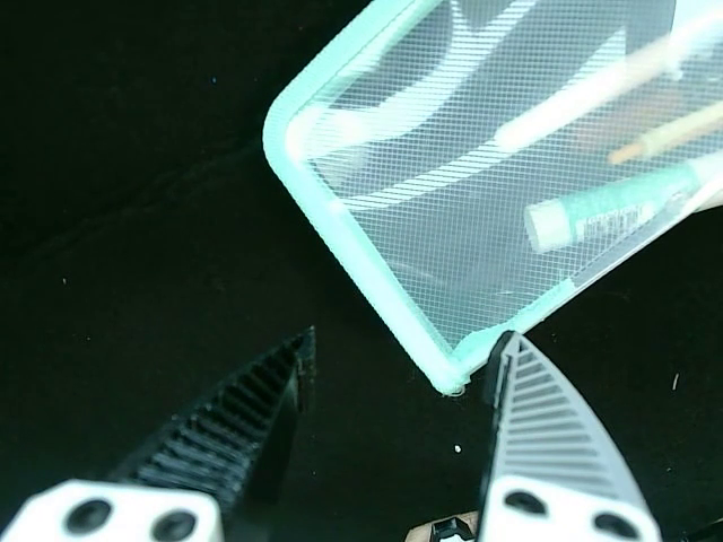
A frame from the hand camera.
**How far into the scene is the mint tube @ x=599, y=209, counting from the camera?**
0.20 metres

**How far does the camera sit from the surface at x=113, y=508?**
0.07 metres

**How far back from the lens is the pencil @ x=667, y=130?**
0.19 metres

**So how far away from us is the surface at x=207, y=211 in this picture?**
0.21 metres

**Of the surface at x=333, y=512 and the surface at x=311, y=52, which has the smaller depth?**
the surface at x=311, y=52

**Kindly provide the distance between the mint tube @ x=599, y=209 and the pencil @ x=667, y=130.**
0.04 metres

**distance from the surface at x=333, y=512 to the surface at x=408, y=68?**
0.21 metres

